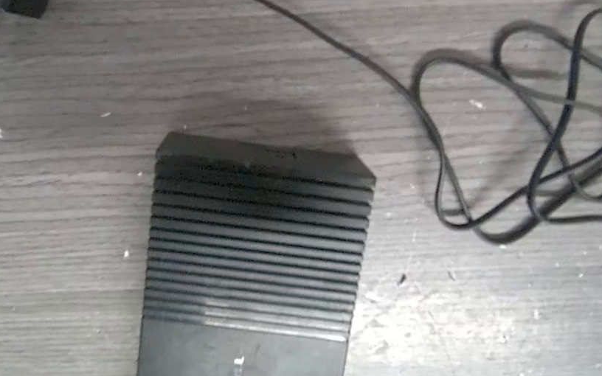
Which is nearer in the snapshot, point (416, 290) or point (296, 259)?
point (296, 259)

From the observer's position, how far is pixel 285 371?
161mm

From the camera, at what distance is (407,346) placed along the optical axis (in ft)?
0.635

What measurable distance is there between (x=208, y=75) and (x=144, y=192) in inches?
1.73

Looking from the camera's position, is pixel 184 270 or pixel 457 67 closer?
pixel 184 270

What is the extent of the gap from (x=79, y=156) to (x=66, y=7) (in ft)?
0.152

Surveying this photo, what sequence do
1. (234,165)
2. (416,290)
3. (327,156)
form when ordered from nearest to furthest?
(234,165) < (327,156) < (416,290)

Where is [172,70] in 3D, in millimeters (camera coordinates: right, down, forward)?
(-44, -37, 161)

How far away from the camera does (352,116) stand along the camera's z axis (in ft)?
0.566

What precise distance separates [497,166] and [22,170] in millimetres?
165

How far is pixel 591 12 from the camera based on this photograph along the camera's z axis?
174mm

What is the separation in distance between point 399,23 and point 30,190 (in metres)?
0.137

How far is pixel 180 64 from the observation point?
0.528 ft

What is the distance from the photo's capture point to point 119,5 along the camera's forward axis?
154 mm

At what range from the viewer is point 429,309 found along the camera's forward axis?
0.628 feet

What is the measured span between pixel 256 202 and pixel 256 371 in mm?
52

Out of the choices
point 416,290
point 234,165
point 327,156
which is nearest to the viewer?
point 234,165

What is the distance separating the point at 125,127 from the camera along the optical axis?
0.534ft

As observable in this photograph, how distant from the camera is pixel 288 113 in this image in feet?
0.556

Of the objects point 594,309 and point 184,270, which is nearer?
point 184,270

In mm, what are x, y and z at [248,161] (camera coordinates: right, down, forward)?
(-16, -8, 144)

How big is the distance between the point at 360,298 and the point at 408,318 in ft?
0.064

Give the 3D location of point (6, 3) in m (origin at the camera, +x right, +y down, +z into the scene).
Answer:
(-0.083, -0.049, 0.128)
